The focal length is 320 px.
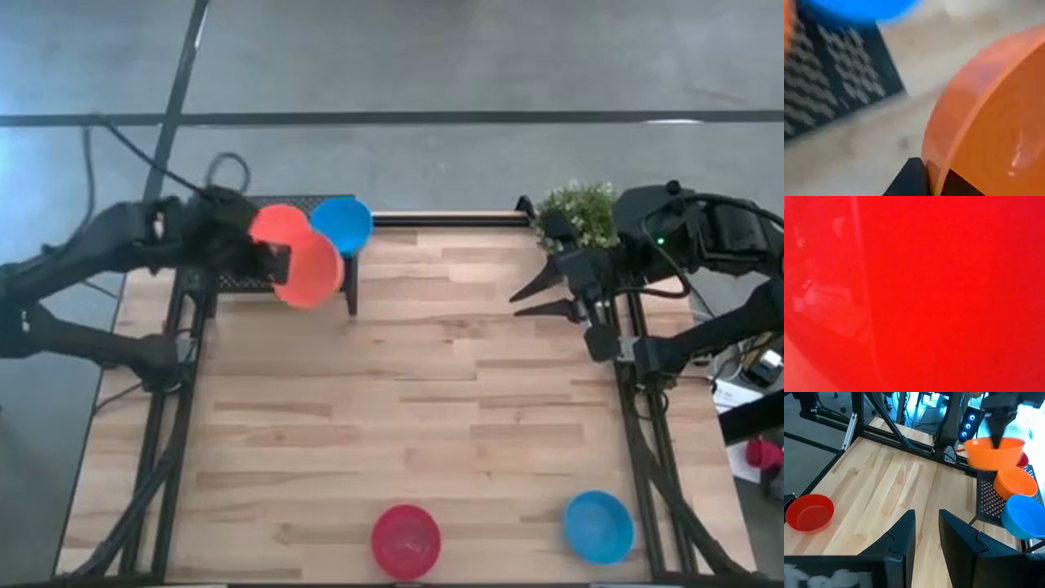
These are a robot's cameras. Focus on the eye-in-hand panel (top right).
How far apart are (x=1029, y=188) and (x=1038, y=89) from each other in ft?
0.15

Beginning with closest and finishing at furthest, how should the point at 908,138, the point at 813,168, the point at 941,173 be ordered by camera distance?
the point at 941,173 → the point at 813,168 → the point at 908,138

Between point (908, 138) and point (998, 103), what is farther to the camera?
point (908, 138)

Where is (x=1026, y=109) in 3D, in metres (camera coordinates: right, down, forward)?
(0.048, 0.005, 0.139)

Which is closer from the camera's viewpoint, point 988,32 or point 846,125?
point 846,125

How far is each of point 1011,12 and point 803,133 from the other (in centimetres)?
45.1

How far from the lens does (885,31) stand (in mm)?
441

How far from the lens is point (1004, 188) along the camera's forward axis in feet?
0.47

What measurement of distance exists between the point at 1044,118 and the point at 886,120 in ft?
0.94

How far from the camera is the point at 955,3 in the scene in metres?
0.51

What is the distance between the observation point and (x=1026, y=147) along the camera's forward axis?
145mm

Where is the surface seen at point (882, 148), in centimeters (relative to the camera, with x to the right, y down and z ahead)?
(-4.1, 6.4, 40.2)

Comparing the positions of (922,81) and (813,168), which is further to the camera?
(922,81)

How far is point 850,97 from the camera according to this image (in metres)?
0.26

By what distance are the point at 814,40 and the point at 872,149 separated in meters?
0.18

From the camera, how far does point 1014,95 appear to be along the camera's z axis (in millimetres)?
133

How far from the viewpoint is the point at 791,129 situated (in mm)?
229

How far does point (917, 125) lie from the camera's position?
43.3 cm

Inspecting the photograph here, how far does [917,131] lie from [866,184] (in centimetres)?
10.0

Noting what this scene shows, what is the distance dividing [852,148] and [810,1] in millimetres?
217

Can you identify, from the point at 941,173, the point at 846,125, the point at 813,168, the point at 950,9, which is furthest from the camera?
the point at 950,9

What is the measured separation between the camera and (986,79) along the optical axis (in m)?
0.09

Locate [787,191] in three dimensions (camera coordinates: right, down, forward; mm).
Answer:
(-139, 103, 339)
